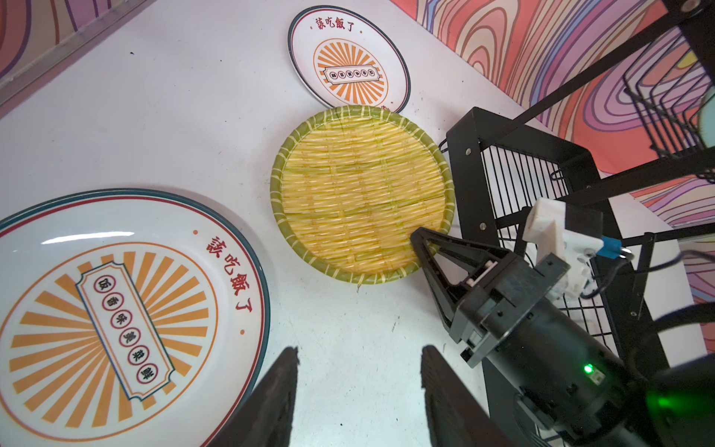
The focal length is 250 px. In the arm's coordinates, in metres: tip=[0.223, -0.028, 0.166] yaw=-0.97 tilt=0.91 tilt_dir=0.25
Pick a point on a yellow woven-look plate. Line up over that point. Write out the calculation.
Yellow woven-look plate: at (361, 177)
Going straight down, the gripper lands at: (287, 340)
Error right in the image ~ 0.053 m
Error up in the image ~ 0.145 m
Image right, in the arm's axes = (cos(yaw), sin(yaw)) = (cos(-0.97), sin(-0.97)) = (0.565, -0.825)
Image up, in the arm's axes = (-sin(yaw), cos(yaw)) = (0.825, 0.565)
Move = error right * image right + error up * image up = 0.053 * (0.565, -0.825) + 0.145 * (0.825, 0.565) = (0.150, 0.038) m
New position = tip + move = (0.223, -0.028) + (0.150, 0.038) = (0.373, 0.010) m
Length of the move = sqrt(0.150**2 + 0.038**2) = 0.155 m
Lined up to begin with (within 0.02 m)? 0.155 >= 0.02, so no
